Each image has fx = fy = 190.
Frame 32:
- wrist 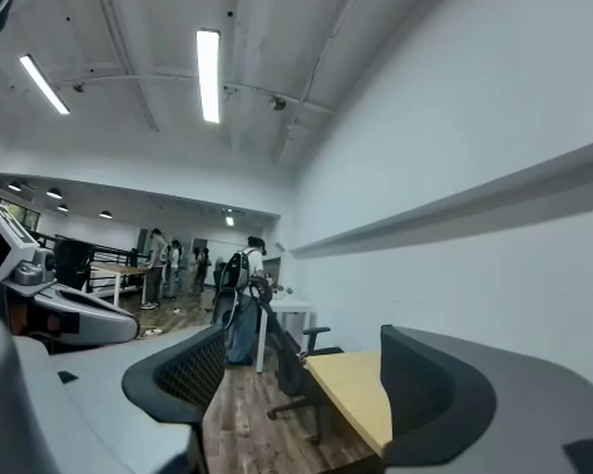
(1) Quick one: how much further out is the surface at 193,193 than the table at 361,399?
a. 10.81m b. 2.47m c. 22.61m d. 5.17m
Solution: b.
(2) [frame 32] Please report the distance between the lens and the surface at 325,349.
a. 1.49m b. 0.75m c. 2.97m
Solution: a.
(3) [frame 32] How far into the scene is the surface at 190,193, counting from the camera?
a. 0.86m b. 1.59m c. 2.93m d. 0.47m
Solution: c.
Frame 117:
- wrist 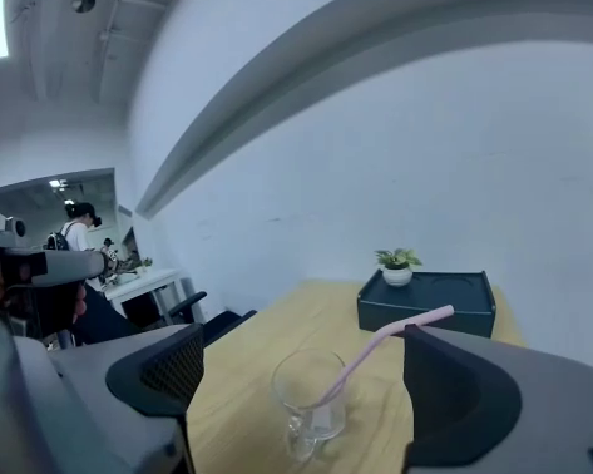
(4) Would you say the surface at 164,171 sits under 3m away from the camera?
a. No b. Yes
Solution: b.
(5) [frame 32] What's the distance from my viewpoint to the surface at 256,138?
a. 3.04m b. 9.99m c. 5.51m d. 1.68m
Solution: a.
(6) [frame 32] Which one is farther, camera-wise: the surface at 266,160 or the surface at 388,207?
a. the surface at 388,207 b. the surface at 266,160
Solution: b.
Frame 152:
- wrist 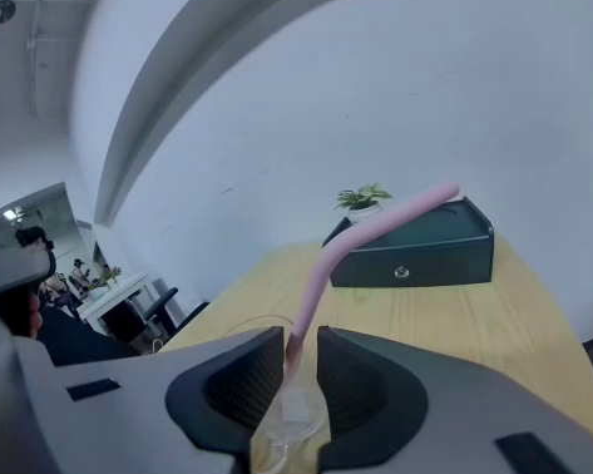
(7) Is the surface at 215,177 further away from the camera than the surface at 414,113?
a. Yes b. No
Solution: a.
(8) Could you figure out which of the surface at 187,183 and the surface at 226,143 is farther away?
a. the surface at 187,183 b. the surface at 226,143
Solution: a.
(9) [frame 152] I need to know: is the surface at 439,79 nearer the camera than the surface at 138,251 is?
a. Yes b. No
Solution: a.
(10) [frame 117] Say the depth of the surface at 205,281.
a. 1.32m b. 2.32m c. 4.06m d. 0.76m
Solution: a.
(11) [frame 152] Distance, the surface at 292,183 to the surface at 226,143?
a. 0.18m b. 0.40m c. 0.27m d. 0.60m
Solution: c.
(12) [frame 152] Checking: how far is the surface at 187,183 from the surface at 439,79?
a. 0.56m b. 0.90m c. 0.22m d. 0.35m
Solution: b.
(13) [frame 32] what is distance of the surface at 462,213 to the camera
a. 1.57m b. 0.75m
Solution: b.
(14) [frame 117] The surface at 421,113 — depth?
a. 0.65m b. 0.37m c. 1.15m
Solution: b.
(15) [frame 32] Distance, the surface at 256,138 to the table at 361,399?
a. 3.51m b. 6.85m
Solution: a.
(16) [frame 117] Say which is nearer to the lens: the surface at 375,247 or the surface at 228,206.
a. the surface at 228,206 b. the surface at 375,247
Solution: b.
